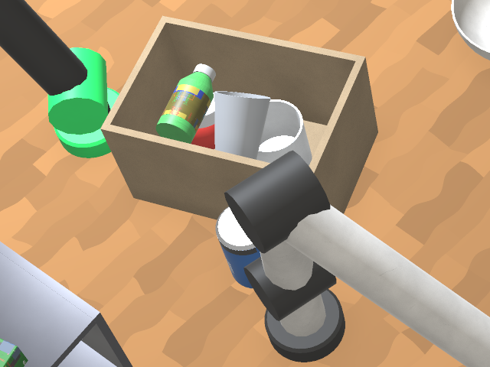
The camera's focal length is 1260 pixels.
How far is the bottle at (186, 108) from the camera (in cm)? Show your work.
Real size ≈ 11.6 cm
Endpoints: (171, 139), (208, 65)
Size in the image = √((208 − 171)² + (139 − 65)²) = 83 px
Distance from the camera = focal length × real size ÷ size in the image = 1260 × 11.6 ÷ 83 = 176.1 cm
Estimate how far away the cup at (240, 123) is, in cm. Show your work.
Real size ≈ 6.5 cm
Endpoints: (214, 117), (262, 128)
Size in the image = √((262 − 214)² + (128 − 117)²) = 49 px
Distance from the camera = focal length × real size ÷ size in the image = 1260 × 6.5 ÷ 49 = 167.1 cm
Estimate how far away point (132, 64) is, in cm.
194.1
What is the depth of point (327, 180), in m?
1.617
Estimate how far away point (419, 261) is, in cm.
165.9
